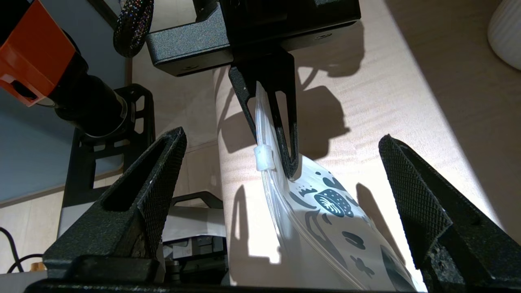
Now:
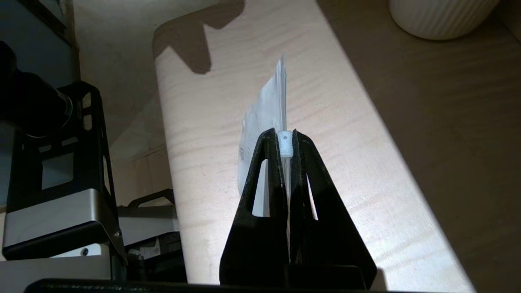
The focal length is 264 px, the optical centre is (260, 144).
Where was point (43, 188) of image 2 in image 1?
[94, 186]
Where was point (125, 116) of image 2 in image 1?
[169, 113]
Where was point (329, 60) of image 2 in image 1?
[408, 91]
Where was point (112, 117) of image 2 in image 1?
[157, 113]
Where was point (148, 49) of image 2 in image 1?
hidden
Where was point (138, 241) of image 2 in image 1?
[172, 239]
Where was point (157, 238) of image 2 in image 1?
[190, 239]
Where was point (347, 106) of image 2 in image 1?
[429, 148]
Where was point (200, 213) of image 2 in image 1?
[253, 251]
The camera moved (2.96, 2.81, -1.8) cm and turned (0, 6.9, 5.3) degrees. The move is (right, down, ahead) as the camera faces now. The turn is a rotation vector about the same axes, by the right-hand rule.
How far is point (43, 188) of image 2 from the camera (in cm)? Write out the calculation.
Match in image 1: (94, 186)
Lens distortion: small
Without the rotation = (94, 186) rotated by (0, -6.9, -5.3) degrees = (51, 208)
Shift in y = 208 - 188 = 20 px
Pixels from centre = 208 - 144 = 64 px
Depth = (focal length * move down - pixels from centre * move ahead) / shift = (264 * 2.81 - 64 * (-1.8)) / 20 = (741.84 - (-115.2)) / 20 = 857.04 / 20 = 42.9 cm
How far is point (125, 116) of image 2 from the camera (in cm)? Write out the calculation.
Match in image 1: (169, 113)
Lens distortion: small
Without the rotation = (169, 113) rotated by (0, -6.9, -5.3) degrees = (129, 122)
Shift in y = 122 - 116 = 6 px, too small to triangulate
Estimated depth: about 126.3 cm
